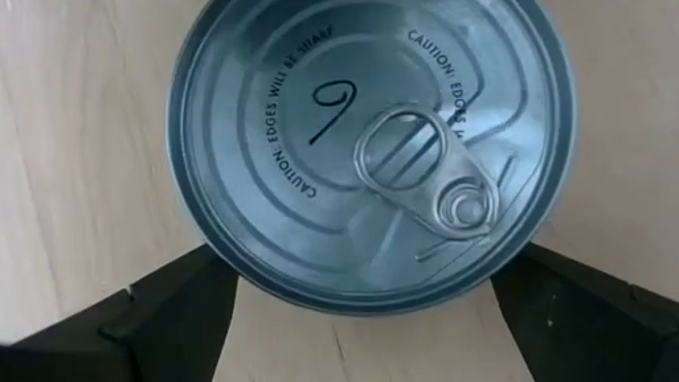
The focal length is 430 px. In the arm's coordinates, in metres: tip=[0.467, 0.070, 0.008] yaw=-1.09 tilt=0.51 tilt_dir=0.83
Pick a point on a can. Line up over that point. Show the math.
Can: at (371, 115)
Going straight down, the gripper lands at: (370, 251)
Error right in the picture ≈ 0.004 m
Error up in the picture ≈ 0.026 m
Picture right, in the arm's axes = (cos(yaw), sin(yaw)) = (cos(-1.09), sin(-1.09)) = (0.462, -0.887)
Picture up, in the arm's axes = (-sin(yaw), cos(yaw)) = (0.887, 0.462)
Move = error right × picture right + error up × picture up = 0.004 × (0.462, -0.887) + 0.026 × (0.887, 0.462) = (0.025, 0.008) m
Goal = tip + move = (0.467, 0.070) + (0.025, 0.008) = (0.492, 0.078) m
Length of the move = √(0.025² + 0.008²) = 0.026 m
Lined up before the move (within 0.02 m)? 0.026 ≥ 0.02, so no
